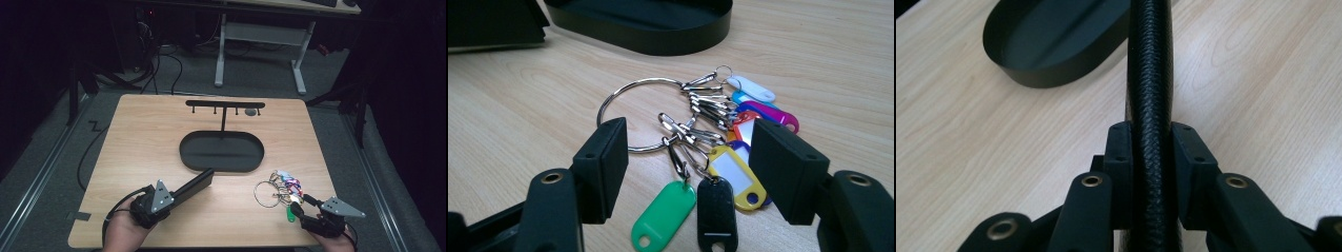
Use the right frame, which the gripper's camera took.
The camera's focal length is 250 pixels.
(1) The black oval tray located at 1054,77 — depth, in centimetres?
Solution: The depth is 24.0 cm.
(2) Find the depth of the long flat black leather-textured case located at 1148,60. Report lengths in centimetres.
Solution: Close to 11.7 cm.
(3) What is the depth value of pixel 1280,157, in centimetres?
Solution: Approximately 17.2 cm.
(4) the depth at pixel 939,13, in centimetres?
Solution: Maybe 37.6 cm.
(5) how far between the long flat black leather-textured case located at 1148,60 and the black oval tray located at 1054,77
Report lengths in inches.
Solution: About 5.7 in, straight-line.
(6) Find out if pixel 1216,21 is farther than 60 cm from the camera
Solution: no
